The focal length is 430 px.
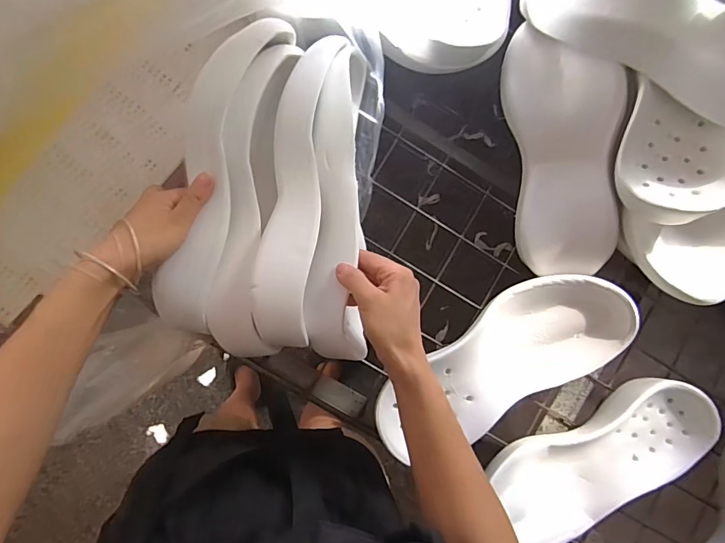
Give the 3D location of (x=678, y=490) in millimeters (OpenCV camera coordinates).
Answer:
(437, 303, 598)

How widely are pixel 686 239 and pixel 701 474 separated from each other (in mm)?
334

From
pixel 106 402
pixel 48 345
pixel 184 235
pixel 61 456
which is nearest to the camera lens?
pixel 48 345

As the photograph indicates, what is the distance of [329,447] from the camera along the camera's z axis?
0.579 metres

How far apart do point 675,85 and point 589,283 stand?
0.216 metres

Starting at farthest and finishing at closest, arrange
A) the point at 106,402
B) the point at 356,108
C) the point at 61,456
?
the point at 61,456
the point at 356,108
the point at 106,402

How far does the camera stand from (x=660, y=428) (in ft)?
1.734

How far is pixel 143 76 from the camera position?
470mm

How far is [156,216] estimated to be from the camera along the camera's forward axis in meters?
0.376

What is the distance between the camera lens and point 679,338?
0.580 metres

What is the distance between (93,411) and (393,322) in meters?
0.319

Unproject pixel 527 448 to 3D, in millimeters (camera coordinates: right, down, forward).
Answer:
(196, 211, 513)

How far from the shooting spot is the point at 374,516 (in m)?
0.450

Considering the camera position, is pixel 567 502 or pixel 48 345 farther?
pixel 567 502

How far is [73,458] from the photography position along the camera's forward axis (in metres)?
1.225

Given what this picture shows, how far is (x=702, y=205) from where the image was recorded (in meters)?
0.420

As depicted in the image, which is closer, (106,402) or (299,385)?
(106,402)

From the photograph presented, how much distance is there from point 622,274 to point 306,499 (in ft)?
1.586

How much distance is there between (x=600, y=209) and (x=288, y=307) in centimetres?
35.0

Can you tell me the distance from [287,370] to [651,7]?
54.5cm

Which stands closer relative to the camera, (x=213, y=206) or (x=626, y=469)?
(x=213, y=206)

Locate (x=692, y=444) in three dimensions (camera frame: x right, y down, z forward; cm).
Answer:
(39.2, 20.6, 51.5)

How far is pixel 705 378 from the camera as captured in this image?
58.5 cm
